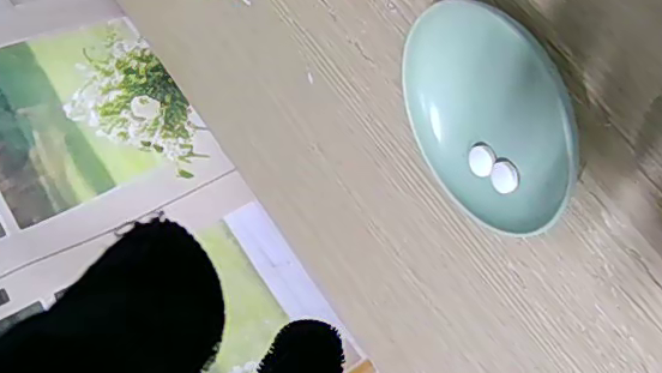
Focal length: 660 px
the point at (152,32) distance from lens: 54.3 centimeters
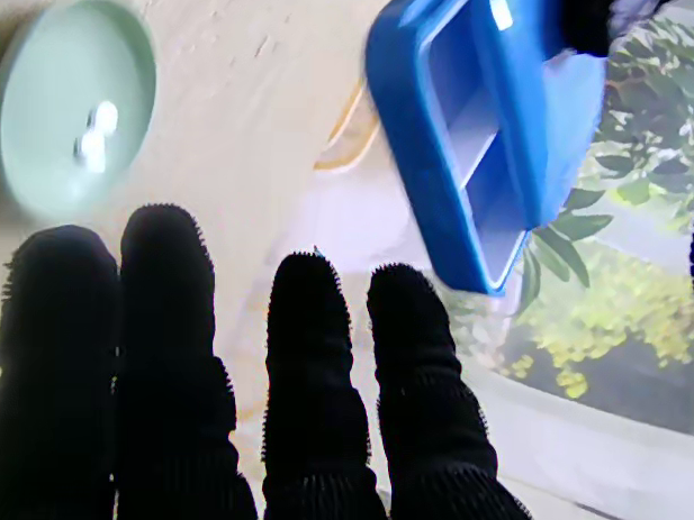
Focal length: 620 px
the point at (481,398) distance from lens: 57.2 centimeters
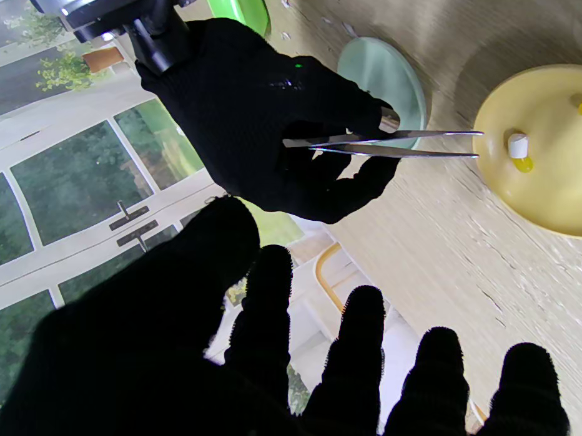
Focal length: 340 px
the yellow bowl near (577,149) distance from lens: 16.7 centimeters
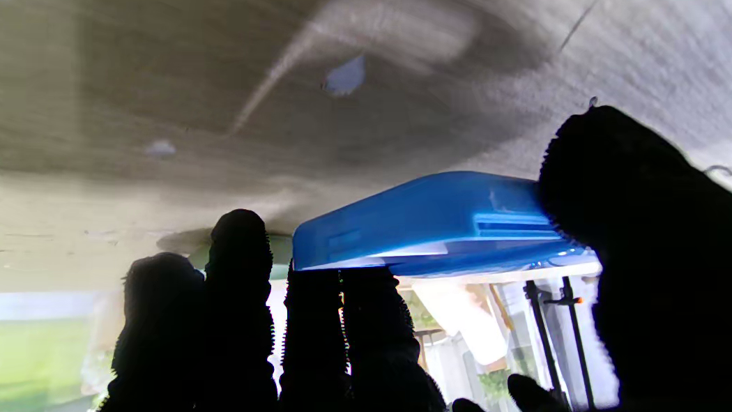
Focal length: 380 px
the point at (326,149) distance from lens: 11.7 centimeters
